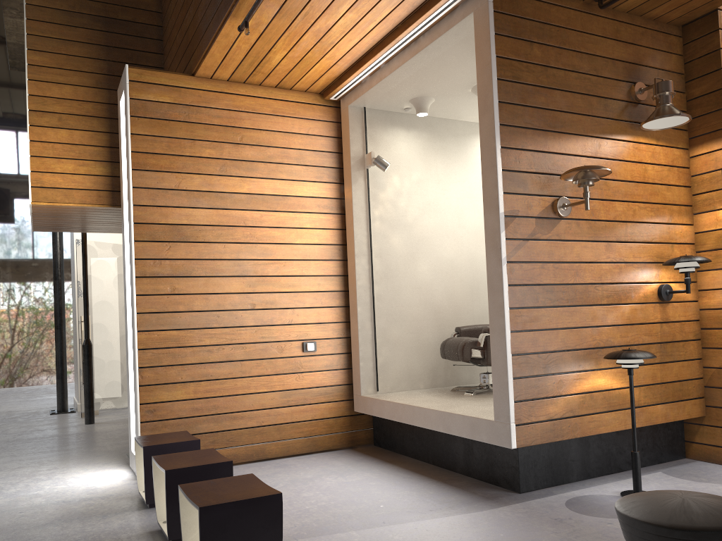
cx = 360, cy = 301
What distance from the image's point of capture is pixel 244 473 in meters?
4.64

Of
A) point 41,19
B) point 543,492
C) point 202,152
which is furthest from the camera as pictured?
point 41,19

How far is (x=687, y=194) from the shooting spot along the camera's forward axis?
14.3ft

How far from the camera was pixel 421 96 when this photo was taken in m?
5.15

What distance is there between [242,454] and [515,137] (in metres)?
3.11

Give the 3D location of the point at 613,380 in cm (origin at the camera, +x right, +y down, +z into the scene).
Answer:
(159, 49, 394)

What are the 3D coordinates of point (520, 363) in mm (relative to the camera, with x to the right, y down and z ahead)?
(922, 359, 3607)

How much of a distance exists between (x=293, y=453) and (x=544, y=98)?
326 cm

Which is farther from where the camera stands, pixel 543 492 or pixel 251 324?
pixel 251 324

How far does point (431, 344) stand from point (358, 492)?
1.89 meters

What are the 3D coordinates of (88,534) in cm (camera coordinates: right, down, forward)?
(-148, 126, 338)

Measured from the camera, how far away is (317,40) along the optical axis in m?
4.37

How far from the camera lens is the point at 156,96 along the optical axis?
475cm

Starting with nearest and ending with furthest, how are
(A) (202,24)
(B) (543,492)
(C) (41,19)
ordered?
(B) (543,492), (A) (202,24), (C) (41,19)

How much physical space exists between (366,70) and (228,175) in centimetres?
135

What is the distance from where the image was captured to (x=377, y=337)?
5.31 meters

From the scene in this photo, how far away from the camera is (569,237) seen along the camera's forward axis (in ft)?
12.6

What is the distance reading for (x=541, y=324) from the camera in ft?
12.1

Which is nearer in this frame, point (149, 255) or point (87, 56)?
point (149, 255)

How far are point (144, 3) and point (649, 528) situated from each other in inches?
247

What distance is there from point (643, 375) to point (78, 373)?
294 inches

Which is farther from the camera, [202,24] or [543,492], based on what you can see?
[202,24]

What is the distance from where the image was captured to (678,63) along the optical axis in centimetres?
439
